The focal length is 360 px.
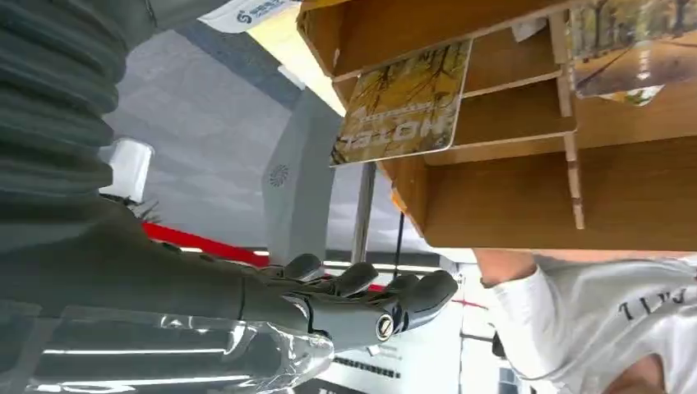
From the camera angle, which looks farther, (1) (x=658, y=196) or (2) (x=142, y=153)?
(2) (x=142, y=153)

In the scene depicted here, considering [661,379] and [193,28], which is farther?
[193,28]

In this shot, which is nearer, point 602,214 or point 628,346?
point 602,214

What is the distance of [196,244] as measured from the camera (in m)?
1.017

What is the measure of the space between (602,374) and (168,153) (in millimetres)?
2952

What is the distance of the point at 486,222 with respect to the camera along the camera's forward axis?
225mm

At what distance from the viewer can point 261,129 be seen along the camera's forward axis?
2208mm

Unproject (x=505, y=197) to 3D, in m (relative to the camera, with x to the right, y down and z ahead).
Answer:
(0.099, -0.001, 0.223)

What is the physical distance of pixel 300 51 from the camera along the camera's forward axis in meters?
0.283

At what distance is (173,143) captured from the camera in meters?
2.580

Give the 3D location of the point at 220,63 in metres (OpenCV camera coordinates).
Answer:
(-0.582, -0.618, 1.606)

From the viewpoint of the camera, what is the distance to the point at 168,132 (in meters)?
2.424

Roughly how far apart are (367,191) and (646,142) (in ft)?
4.944

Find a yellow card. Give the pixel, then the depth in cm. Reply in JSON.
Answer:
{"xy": [404, 107], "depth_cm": 13.6}

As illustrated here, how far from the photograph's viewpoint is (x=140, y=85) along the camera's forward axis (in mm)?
1874

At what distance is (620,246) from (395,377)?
562.7 centimetres

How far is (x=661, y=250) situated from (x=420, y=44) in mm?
151

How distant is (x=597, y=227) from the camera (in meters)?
0.187
